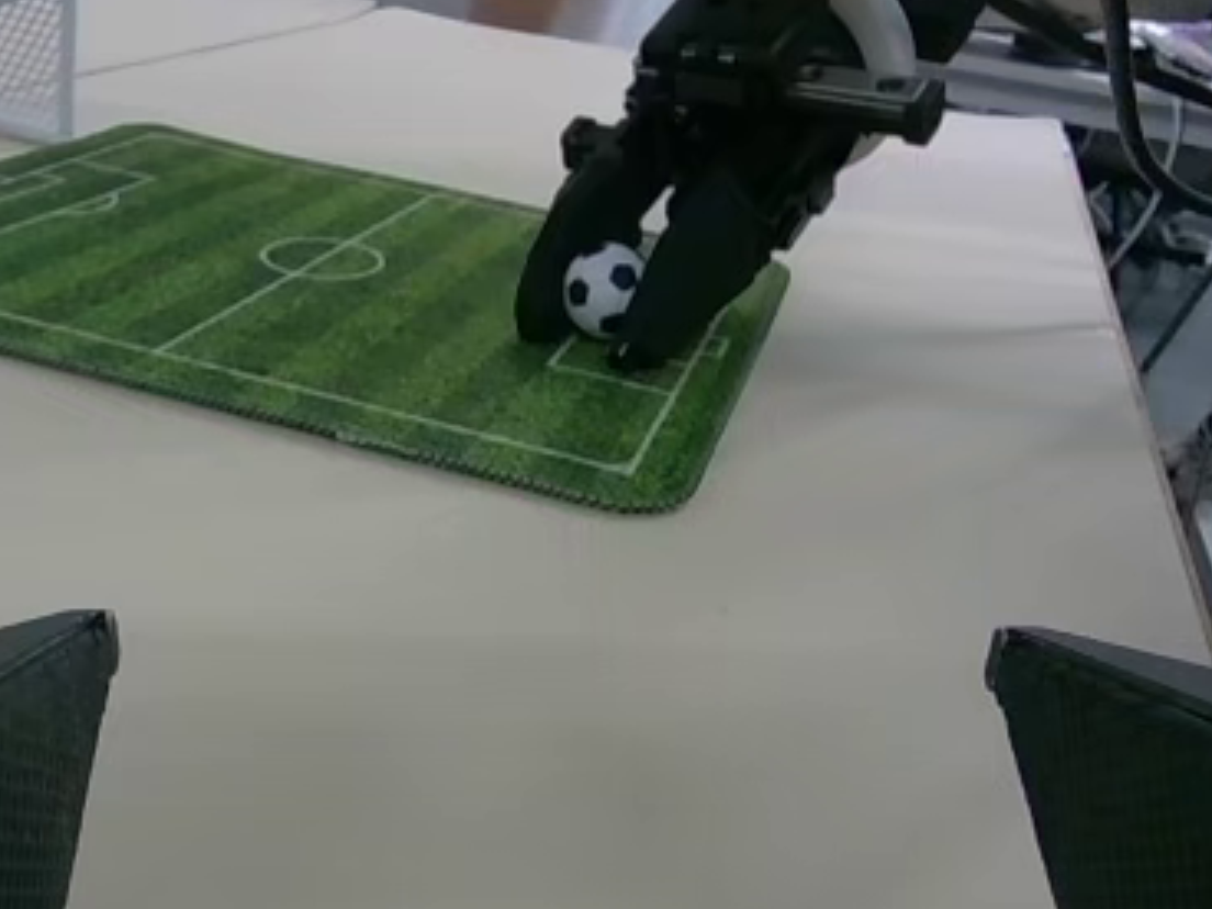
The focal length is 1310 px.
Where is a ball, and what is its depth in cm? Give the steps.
Position in the image: (604, 288)
Opposite edges: (578, 327), (619, 244)
Size in the image = sqrt((619 - 578)**2 + (327 - 244)**2) = 93 px
Real size ~ 2.2 cm
Depth = focal length * real size / size in the image = 1310 * 2.2 / 93 = 31.0 cm
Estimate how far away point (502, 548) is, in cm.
22.5
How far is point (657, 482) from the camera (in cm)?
25.2
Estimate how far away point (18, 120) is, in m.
0.417
